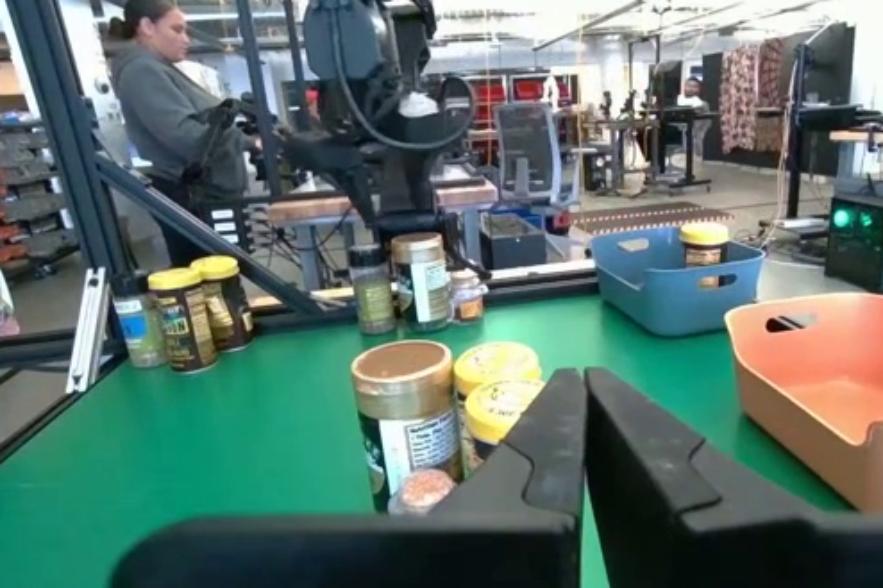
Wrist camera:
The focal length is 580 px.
If a torch held at the camera lights two identical objects, which ends up lit more strongly, the yellow-lidded spice jar seen at (x=176, y=283) or the lid seen at (x=497, y=403)?
A: the yellow-lidded spice jar B: the lid

B: the lid

Would turning the camera left reduce the error in centring the yellow-lidded spice jar seen at (x=176, y=283)?
A: yes B: no

A: yes

If something were placed exactly halfway between the yellow-lidded spice jar seen at (x=176, y=283) and the lid seen at (x=497, y=403), would it appear to the left of the yellow-lidded spice jar seen at (x=176, y=283)?
A: yes B: no

B: no

Suppose you list the objects from nearest to farthest relative to the camera. Is the yellow-lidded spice jar seen at (x=176, y=283) listed earlier than the lid seen at (x=497, y=403)?
A: no B: yes

A: no

